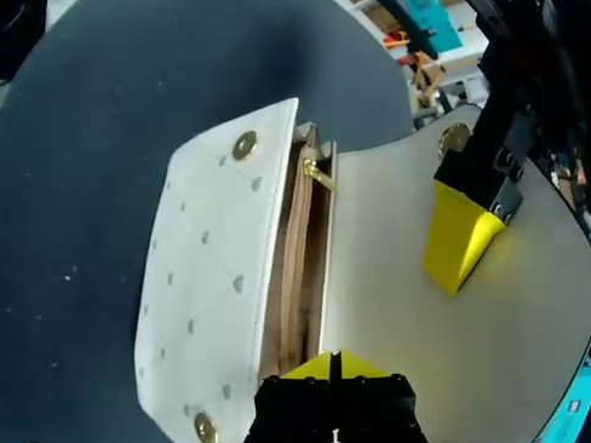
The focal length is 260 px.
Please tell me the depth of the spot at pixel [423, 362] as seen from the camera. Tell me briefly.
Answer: The camera is 88 mm from the spot at pixel [423, 362].
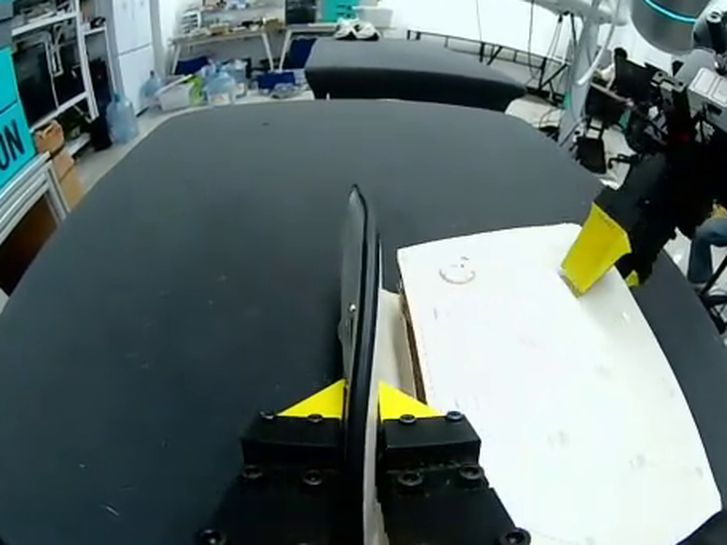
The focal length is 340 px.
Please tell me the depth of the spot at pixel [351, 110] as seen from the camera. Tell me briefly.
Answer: The camera is 528 mm from the spot at pixel [351, 110].
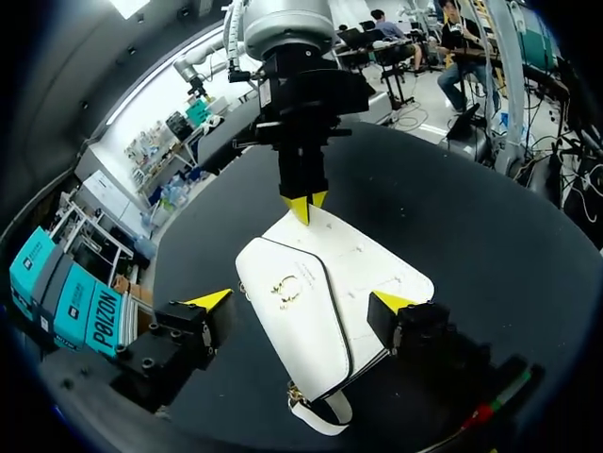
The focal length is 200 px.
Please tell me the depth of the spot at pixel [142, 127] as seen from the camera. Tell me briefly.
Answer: The camera is 2945 mm from the spot at pixel [142, 127].
